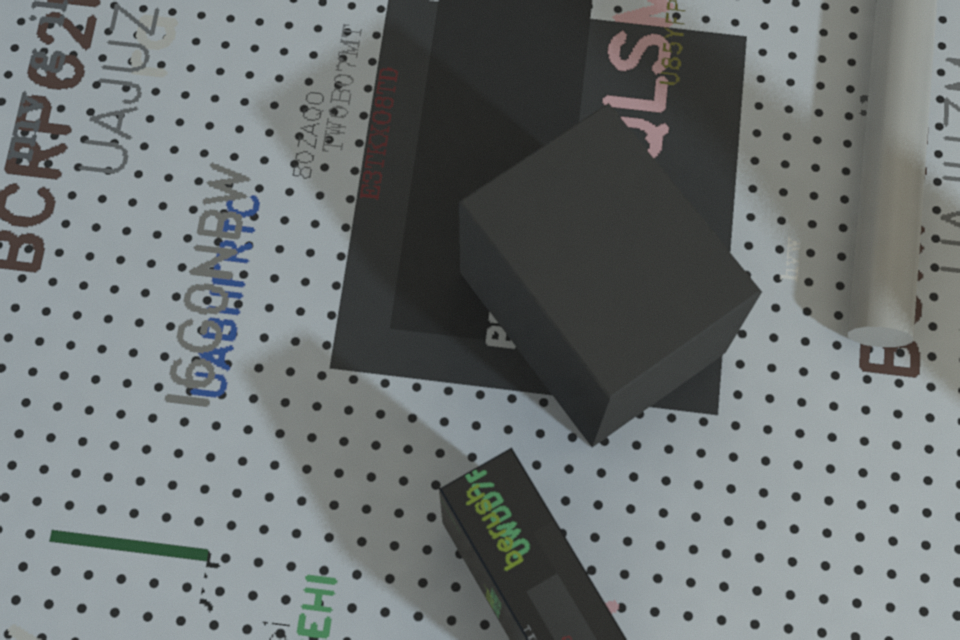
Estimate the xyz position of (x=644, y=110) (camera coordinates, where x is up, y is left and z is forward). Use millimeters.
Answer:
(88, -69, 612)

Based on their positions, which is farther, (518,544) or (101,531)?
(101,531)

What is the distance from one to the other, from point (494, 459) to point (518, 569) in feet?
0.12

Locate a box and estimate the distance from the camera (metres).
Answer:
(602, 273), 0.508 metres

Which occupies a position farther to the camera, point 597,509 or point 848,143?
point 848,143

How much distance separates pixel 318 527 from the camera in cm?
55.9

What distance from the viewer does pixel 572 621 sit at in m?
0.48

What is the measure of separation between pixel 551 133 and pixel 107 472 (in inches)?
8.86

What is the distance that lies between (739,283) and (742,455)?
90 mm

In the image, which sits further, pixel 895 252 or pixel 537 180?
pixel 895 252

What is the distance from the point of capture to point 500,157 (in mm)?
605

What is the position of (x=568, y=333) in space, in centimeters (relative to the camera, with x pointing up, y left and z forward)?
(-0.5, -3.0, 50.2)

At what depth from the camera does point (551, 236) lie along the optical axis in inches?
20.16

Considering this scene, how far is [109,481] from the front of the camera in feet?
1.85

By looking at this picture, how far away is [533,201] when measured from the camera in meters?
0.52

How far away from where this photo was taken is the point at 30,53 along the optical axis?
2.029 feet

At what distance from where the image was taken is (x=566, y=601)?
0.48 m

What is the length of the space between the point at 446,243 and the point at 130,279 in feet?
0.42
